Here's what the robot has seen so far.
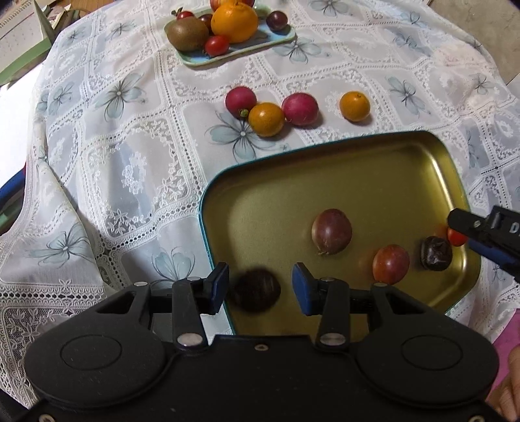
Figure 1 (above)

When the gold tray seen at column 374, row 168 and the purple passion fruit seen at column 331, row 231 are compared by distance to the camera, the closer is the purple passion fruit.
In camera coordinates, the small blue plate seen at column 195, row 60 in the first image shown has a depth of 28.6 centimetres.
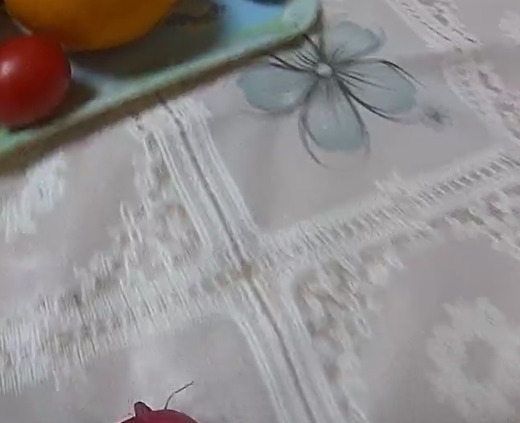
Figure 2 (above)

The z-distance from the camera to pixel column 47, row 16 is 19.0 centimetres.
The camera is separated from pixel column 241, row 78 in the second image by 23.3 centimetres.
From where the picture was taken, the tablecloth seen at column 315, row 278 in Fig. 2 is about 20.4 centimetres away.
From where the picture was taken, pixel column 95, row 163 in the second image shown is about 20.3 centimetres away.
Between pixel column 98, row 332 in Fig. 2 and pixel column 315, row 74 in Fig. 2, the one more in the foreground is pixel column 98, row 332 in Fig. 2.
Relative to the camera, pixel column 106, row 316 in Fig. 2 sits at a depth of 18.2 centimetres.
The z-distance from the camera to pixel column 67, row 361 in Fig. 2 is 17.1 centimetres.
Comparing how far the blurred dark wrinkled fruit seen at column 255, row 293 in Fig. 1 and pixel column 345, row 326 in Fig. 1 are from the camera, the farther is the blurred dark wrinkled fruit seen at column 255, row 293 in Fig. 1.
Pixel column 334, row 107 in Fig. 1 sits 27.3 centimetres from the camera.
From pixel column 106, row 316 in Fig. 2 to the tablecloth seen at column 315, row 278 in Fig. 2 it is 7.1 centimetres.
